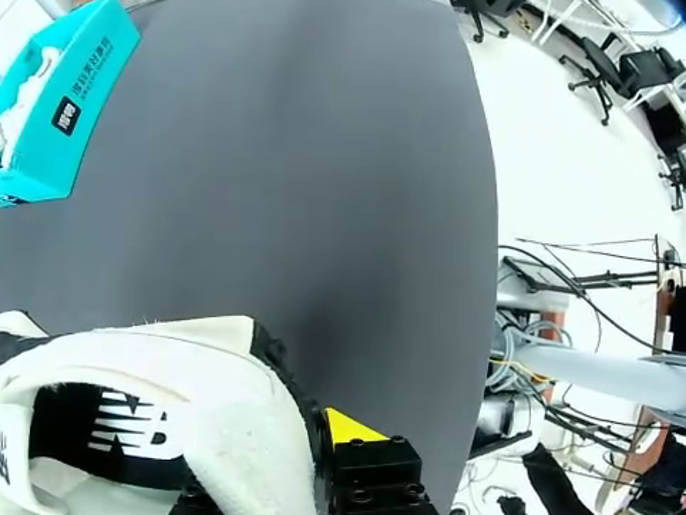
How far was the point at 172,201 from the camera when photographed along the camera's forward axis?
36.5 centimetres

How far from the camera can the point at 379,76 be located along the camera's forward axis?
0.436 metres

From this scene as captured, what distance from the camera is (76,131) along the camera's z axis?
0.323 metres

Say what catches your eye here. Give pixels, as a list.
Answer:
- white shoe [135, 431]

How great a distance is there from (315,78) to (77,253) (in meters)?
0.467

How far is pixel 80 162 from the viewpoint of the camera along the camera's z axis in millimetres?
354

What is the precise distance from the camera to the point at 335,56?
43.6cm

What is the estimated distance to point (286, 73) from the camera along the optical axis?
41.9 centimetres

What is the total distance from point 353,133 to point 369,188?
9.0cm

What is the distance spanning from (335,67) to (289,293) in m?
0.375

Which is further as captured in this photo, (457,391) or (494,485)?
(494,485)

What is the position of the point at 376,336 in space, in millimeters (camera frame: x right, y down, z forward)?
(43, 98, 367)

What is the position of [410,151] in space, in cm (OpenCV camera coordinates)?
(10.1, -15.6, 41.5)

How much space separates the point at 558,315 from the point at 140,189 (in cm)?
136.1

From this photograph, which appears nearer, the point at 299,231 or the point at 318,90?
the point at 299,231

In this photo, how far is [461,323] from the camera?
383 millimetres

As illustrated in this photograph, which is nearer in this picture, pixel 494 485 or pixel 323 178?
pixel 323 178

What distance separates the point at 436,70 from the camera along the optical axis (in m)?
0.456
